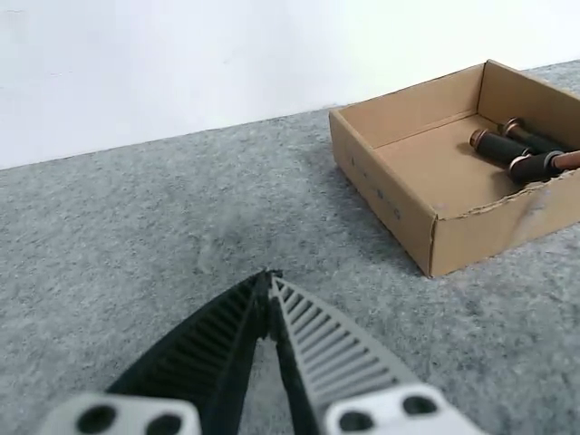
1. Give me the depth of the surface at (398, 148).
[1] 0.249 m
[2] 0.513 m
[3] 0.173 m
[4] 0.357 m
4
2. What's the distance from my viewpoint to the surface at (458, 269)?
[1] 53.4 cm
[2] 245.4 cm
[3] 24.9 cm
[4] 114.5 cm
3
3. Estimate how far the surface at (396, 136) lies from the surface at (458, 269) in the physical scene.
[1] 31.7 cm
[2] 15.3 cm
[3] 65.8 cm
2
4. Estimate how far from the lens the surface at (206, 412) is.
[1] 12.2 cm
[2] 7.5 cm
2
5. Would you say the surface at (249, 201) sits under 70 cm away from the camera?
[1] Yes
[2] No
1
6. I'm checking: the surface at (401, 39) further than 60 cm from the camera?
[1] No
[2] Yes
1
